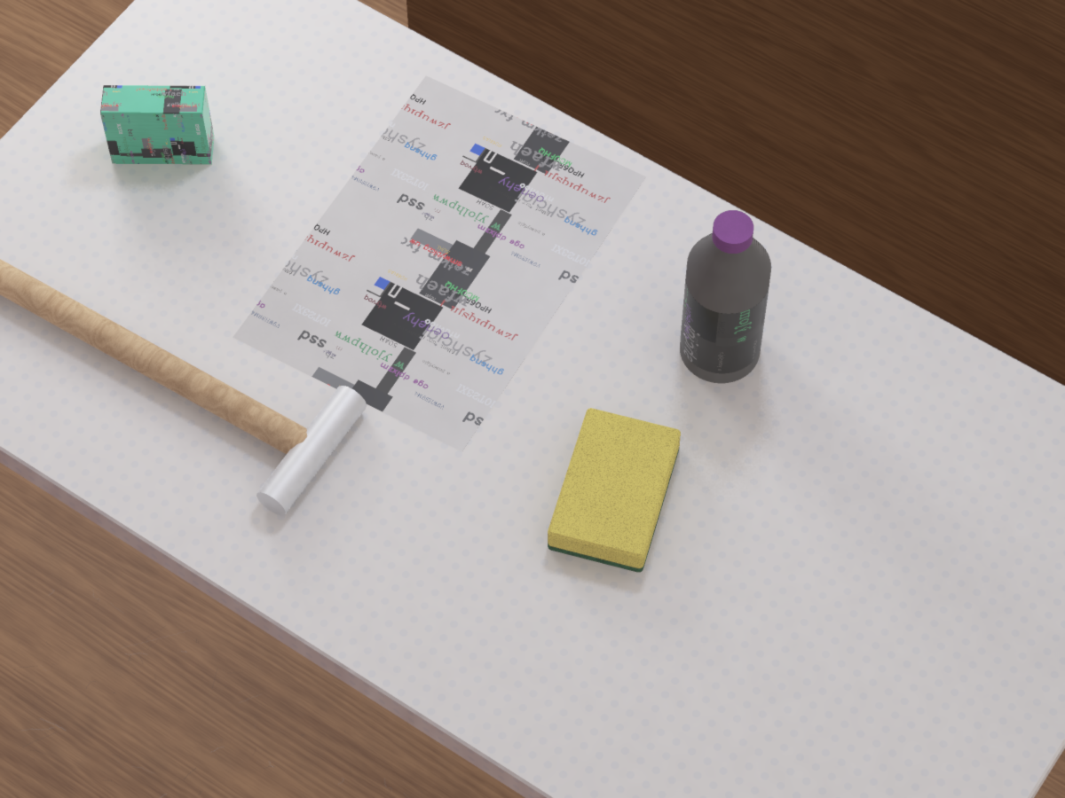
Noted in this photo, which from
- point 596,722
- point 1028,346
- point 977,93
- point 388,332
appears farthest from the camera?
point 1028,346

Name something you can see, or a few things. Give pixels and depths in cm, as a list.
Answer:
- bottle [725, 301]: 196.1 cm
- sponge [614, 489]: 198.5 cm

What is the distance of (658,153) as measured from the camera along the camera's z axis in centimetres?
270.0

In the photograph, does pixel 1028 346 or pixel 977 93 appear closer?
pixel 977 93

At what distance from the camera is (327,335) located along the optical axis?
2.09m

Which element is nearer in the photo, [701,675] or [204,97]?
[701,675]

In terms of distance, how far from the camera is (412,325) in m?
2.09

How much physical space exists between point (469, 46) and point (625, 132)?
19.5 cm

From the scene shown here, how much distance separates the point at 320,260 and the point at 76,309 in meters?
0.20

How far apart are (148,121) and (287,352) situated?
0.730 feet

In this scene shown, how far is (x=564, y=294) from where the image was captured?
2105mm

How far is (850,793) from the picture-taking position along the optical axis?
189.0 cm

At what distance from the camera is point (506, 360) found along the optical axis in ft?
6.81

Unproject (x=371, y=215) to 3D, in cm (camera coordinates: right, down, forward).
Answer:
(-13.1, -14.9, 214.4)

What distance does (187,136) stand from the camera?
84.12 inches

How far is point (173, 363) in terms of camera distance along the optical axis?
2045 millimetres

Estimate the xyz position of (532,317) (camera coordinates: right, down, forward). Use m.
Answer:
(0.000, -0.064, 2.094)

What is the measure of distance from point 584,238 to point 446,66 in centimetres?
20.9
